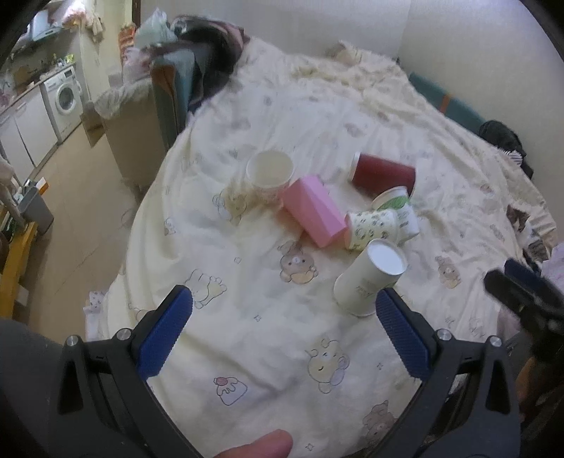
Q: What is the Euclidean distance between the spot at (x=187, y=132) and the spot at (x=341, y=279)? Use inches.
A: 15.0
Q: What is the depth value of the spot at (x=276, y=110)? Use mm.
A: 550
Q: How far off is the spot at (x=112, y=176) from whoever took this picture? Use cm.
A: 101.3
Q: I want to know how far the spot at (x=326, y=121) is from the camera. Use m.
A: 0.562
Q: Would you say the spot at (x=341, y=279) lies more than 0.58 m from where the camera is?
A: No
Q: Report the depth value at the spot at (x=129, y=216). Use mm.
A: 872
